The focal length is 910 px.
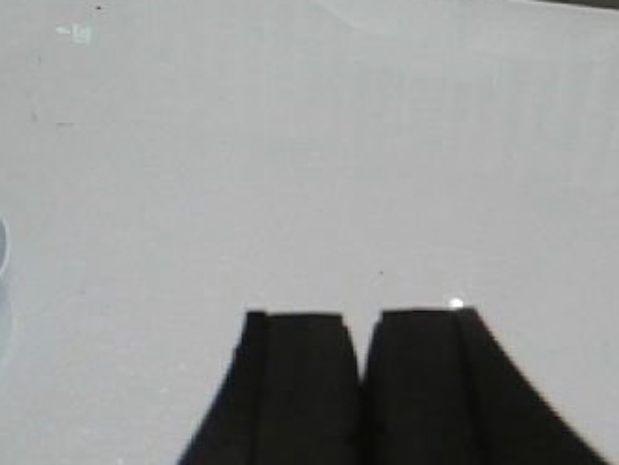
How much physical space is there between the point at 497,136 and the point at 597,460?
0.52 meters

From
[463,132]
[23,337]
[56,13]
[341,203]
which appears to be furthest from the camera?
[56,13]

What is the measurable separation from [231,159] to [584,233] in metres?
0.21

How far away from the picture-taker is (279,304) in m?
0.43

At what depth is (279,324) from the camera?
4.43 inches

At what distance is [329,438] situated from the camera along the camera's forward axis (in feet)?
0.31

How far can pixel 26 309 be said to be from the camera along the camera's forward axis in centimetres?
41.5

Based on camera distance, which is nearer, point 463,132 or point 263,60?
point 463,132

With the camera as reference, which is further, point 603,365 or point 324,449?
point 603,365

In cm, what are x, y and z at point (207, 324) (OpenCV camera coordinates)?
(-4.5, 4.0, 41.4)

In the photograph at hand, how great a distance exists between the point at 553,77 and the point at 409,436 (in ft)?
2.11

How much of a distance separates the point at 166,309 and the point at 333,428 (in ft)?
1.09

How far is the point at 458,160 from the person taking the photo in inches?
22.13

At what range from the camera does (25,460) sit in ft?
1.13

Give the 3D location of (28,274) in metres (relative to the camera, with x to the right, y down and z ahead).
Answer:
(-0.130, 0.019, 0.436)

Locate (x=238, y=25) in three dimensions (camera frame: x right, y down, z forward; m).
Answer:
(-0.058, -0.170, 0.741)

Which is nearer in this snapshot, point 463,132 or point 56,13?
point 463,132

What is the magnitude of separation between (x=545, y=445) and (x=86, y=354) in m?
0.33

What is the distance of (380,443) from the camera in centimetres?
9.6

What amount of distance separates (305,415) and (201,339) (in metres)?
0.31

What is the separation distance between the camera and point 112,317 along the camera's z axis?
41.4 centimetres

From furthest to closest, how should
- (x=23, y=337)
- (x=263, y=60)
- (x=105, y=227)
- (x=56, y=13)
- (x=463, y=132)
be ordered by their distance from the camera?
(x=56, y=13), (x=263, y=60), (x=463, y=132), (x=105, y=227), (x=23, y=337)

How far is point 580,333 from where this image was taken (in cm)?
42.5
